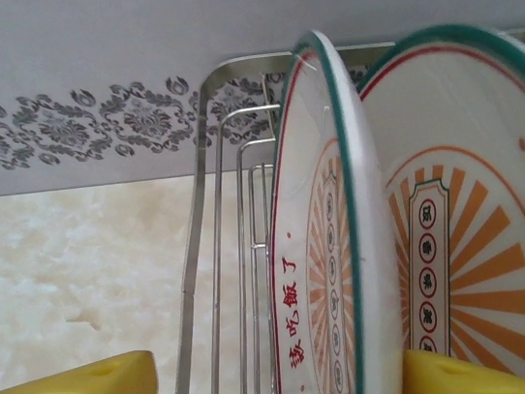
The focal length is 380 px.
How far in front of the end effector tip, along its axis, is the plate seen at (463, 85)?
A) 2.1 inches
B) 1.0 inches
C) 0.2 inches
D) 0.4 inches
A
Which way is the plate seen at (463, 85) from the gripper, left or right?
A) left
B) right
B
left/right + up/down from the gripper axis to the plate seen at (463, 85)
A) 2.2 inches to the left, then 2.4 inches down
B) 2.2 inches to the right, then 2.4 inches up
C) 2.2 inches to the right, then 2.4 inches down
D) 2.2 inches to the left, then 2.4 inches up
B
